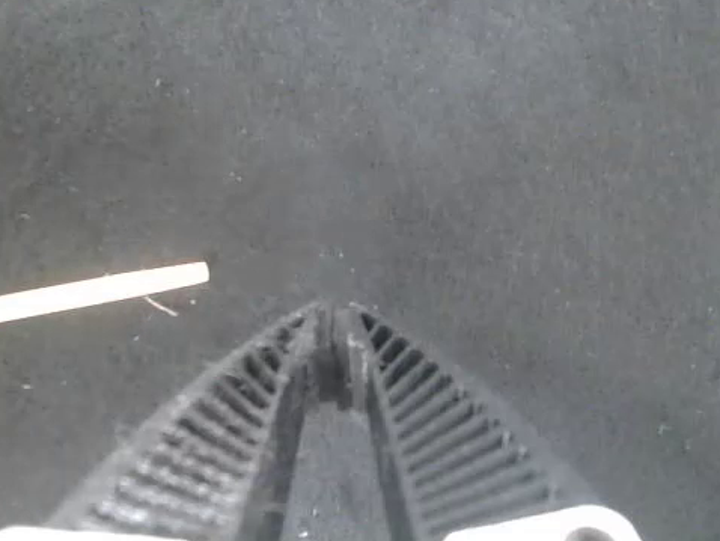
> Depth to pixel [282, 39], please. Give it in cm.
15 cm
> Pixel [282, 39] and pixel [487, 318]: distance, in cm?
8 cm
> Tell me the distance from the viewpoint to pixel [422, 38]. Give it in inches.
6 in
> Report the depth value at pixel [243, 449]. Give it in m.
0.10 m
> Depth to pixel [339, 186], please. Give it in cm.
15 cm
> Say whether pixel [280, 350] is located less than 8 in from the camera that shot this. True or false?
true
